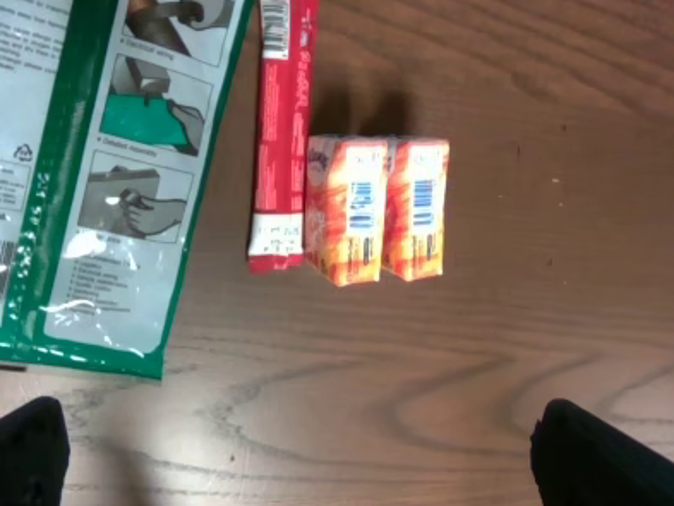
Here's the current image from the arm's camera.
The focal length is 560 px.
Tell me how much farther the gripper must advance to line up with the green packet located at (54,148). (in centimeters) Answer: Roughly 18.5 cm.
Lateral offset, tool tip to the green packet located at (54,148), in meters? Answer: Roughly 0.115 m to the left for the green packet located at (54,148).
